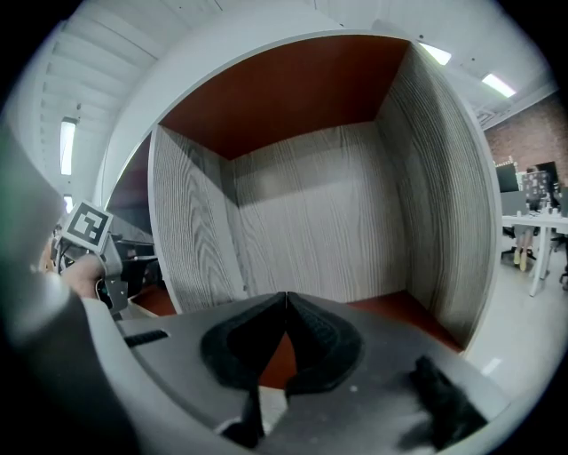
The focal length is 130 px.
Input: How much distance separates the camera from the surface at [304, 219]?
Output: 0.188 metres
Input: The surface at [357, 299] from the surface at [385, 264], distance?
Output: 0.067 metres
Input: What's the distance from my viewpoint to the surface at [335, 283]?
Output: 0.184 metres
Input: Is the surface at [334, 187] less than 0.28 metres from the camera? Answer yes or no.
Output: yes
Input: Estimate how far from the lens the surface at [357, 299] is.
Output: 0.177 metres
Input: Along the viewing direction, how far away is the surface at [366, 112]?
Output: 0.132 metres
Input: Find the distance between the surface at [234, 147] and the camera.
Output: 0.174 metres
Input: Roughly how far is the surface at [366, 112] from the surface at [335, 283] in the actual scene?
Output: 0.246 metres
